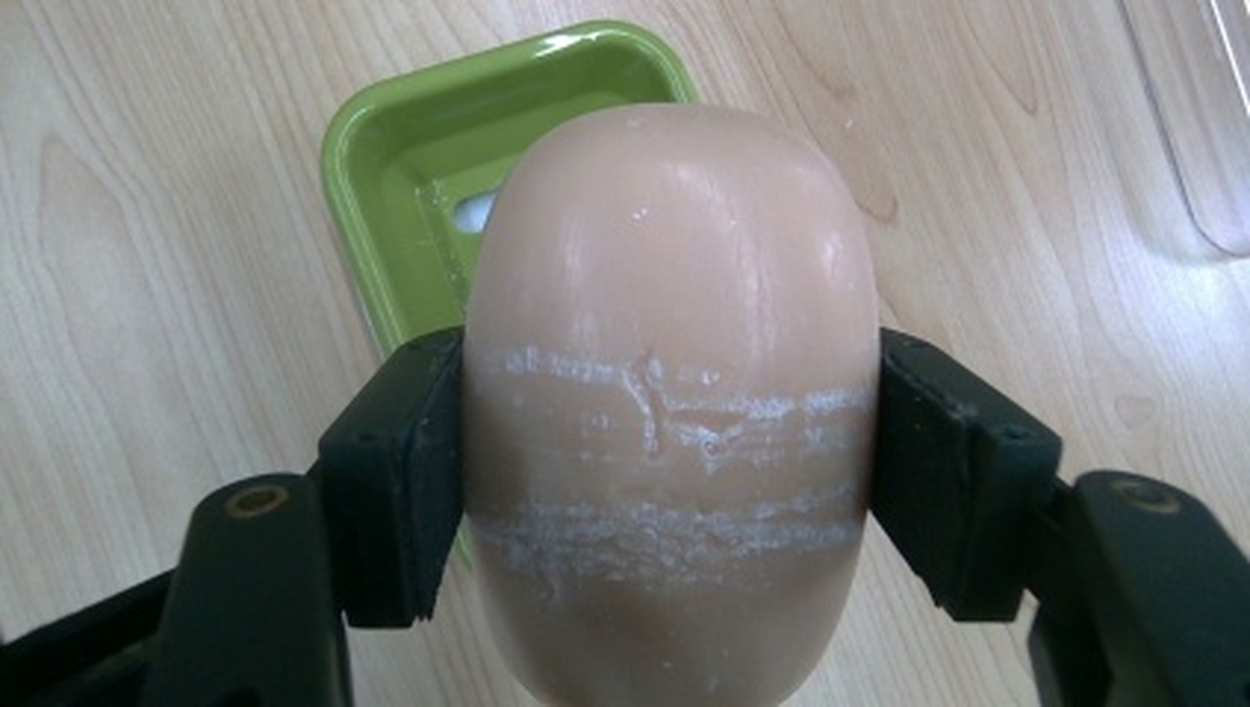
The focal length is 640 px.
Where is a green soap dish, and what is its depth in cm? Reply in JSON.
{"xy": [431, 134], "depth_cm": 16.5}
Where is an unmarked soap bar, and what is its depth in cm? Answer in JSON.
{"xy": [670, 340], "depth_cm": 7.5}
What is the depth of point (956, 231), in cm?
20.5
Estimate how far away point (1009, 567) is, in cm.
7.2
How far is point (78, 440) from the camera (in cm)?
16.8
